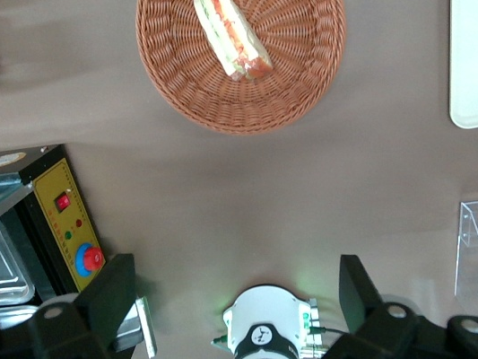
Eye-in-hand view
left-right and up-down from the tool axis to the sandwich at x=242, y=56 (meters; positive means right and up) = [-0.02, 0.12]
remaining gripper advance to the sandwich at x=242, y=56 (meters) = 0.29
